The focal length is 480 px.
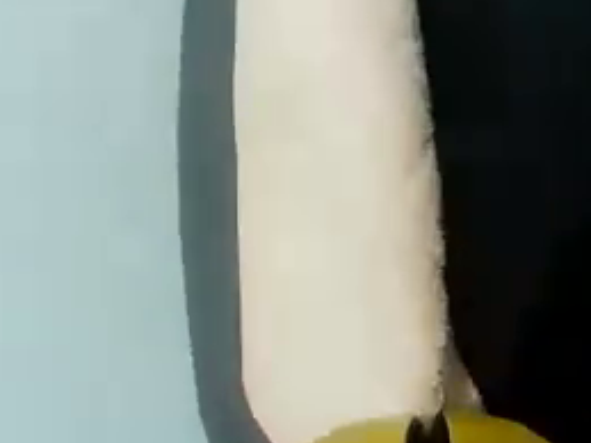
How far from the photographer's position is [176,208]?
0.56 metres

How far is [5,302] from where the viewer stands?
0.46 m

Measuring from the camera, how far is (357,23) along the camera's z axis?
0.437 feet

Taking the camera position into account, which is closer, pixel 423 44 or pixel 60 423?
pixel 423 44

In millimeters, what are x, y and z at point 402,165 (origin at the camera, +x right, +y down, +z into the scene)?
(28, -15, 125)

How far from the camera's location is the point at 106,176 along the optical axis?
53.6cm

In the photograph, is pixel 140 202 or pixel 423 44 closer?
pixel 423 44

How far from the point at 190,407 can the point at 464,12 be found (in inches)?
20.42

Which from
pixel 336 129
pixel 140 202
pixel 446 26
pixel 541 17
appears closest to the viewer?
pixel 541 17

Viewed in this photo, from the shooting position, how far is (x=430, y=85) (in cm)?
12.4

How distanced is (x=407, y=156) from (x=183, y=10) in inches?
21.36

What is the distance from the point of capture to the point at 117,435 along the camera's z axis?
480mm

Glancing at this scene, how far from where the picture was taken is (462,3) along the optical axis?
0.11 metres

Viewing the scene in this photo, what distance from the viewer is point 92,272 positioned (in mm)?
510

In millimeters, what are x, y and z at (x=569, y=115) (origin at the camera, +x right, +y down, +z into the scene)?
(55, -22, 85)

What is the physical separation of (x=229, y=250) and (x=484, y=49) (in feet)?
0.81

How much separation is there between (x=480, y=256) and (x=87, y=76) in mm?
559

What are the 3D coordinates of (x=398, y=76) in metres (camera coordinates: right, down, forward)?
(0.027, -0.040, 0.127)

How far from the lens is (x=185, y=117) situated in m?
0.51

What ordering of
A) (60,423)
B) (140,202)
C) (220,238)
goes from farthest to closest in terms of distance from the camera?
1. (140,202)
2. (60,423)
3. (220,238)

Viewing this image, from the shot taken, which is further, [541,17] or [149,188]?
[149,188]

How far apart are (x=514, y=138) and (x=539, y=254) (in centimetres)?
2.7

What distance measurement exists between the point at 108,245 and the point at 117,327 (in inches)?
3.58
